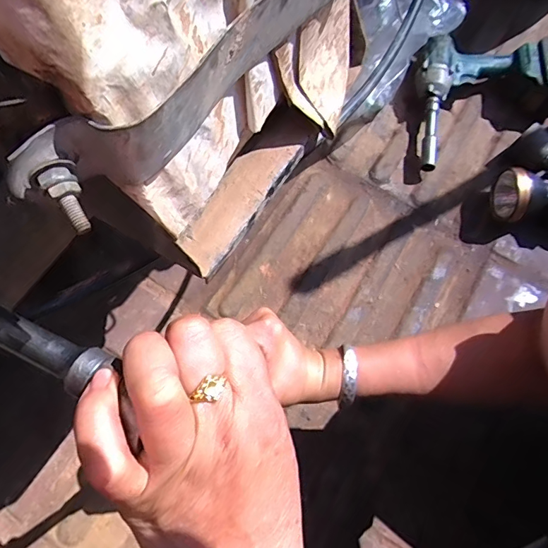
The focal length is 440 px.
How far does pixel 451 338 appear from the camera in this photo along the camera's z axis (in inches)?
14.58

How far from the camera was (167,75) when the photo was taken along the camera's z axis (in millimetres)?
154

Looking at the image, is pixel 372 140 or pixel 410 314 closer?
pixel 410 314

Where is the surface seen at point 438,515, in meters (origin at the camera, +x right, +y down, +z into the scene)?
(0.197, 0.289, 0.527)

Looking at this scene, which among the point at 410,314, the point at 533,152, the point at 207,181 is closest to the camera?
the point at 207,181

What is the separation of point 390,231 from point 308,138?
41.0cm

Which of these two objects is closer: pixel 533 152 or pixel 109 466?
pixel 109 466

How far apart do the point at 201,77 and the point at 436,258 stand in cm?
56.0

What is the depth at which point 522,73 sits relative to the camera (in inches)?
28.87

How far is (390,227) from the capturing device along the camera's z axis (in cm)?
66.5

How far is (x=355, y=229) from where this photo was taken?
2.170ft

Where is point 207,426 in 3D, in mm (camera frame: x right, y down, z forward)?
(-26, 60, 176)

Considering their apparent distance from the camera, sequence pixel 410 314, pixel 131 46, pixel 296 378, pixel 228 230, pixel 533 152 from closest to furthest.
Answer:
1. pixel 131 46
2. pixel 228 230
3. pixel 296 378
4. pixel 410 314
5. pixel 533 152

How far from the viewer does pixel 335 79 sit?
28.2 cm

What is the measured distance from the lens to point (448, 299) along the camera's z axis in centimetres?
62.5

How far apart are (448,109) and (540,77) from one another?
149 millimetres

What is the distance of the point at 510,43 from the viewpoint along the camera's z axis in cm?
87.7

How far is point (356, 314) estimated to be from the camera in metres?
0.607

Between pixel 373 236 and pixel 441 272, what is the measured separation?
11.2 centimetres

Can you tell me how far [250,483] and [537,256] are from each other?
0.635 meters

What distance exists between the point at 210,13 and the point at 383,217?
0.536 metres

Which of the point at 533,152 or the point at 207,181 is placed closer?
the point at 207,181

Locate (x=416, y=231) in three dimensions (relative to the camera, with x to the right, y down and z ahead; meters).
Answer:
(0.218, -0.064, 0.666)
